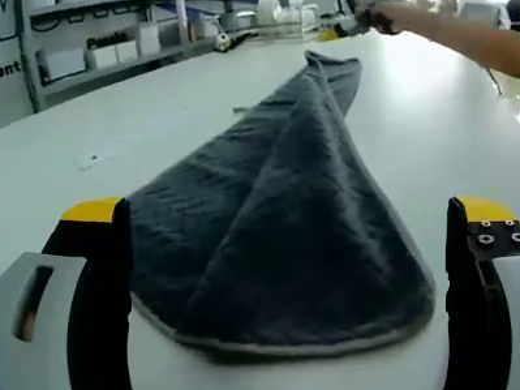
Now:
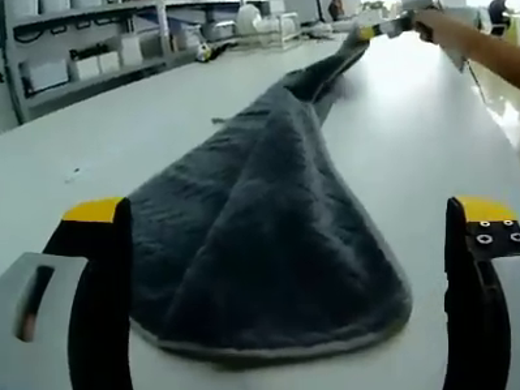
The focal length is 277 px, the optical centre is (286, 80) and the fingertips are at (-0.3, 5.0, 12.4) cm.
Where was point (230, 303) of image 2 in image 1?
[252, 296]
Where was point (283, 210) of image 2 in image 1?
[309, 200]
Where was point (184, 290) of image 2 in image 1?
[206, 281]
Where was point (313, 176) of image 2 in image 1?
[338, 167]
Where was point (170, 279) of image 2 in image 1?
[191, 270]
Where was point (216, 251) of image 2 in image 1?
[241, 241]
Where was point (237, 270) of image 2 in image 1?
[261, 261]
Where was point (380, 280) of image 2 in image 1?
[404, 276]
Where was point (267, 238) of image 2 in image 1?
[293, 229]
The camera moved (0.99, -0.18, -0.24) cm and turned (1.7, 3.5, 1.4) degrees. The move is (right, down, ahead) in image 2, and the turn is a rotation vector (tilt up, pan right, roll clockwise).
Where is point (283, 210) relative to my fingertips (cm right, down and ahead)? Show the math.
Same point in image 1: (309, 200)
Lens distortion: too large to triangulate
Estimated depth ~ 22.5 cm
Right of the camera ~ -0.3 cm
Down from the camera ~ 11.4 cm
From the fingertips = (right, down, depth) - fingertips = (-0.3, 11.4, 22.5) - (-0.3, 5.0, 12.4) = (0.0, 6.4, 10.1) cm
Would the fingertips close on that exact spot? no
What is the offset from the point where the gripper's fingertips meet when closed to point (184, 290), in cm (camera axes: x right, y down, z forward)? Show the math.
Same point in image 1: (206, 281)
Lens distortion: too large to triangulate
Estimated depth ~ 13.8 cm
Right of the camera ~ -6.9 cm
Down from the camera ~ 14.2 cm
From the fingertips = (right, down, depth) - fingertips = (-6.9, 14.2, 13.8) - (-0.3, 5.0, 12.4) = (-6.6, 9.2, 1.4) cm
Would the fingertips close on that exact spot? no
